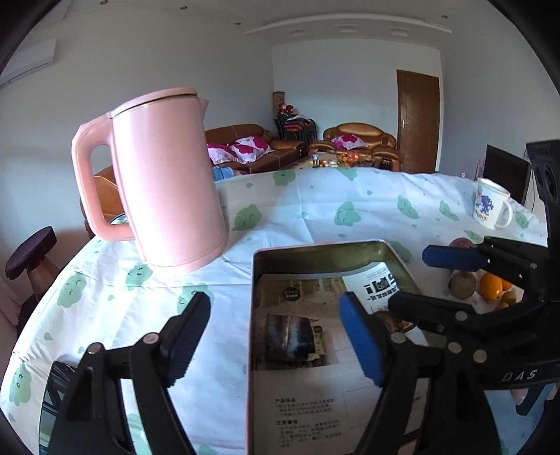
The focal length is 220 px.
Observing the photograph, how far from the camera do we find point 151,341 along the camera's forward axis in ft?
0.22

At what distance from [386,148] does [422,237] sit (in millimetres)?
3454

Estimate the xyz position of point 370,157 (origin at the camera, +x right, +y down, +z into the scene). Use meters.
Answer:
(1.425, -1.214, 2.768)

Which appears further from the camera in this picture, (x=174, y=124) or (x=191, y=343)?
(x=174, y=124)

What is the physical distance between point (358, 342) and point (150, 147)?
0.25 m

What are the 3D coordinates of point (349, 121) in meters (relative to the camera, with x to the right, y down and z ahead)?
(1.489, -2.309, 3.561)

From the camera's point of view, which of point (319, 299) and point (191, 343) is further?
point (319, 299)

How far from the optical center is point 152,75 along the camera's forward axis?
5.481 ft

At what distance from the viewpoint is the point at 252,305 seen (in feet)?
0.52

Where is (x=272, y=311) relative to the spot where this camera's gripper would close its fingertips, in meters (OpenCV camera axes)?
(-0.001, 0.037, 0.075)

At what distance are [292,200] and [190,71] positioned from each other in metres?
3.06

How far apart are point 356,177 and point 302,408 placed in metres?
0.40

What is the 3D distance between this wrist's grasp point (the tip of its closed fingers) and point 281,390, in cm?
8.2

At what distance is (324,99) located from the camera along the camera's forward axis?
354.1 centimetres

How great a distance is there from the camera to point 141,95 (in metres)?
1.67

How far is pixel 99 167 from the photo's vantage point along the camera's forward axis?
154.3 cm

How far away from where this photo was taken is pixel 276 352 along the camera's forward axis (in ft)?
0.46

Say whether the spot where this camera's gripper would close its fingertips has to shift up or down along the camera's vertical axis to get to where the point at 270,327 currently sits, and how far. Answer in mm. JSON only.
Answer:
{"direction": "down", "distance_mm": 30}

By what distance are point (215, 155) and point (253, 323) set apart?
7.828 ft

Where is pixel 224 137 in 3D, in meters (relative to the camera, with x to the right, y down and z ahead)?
(-0.689, -1.426, 2.684)

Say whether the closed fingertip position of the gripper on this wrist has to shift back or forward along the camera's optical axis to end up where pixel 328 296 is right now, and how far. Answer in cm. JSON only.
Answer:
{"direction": "forward", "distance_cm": 8.7}

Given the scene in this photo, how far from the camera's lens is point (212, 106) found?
2.66 metres

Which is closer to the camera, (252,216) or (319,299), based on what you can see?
(319,299)

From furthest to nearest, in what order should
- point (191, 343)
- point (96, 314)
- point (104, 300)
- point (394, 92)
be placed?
point (394, 92), point (104, 300), point (96, 314), point (191, 343)

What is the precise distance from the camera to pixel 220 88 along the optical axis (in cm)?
266.7

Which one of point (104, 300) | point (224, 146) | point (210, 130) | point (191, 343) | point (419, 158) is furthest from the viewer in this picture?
point (419, 158)

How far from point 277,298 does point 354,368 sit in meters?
0.11
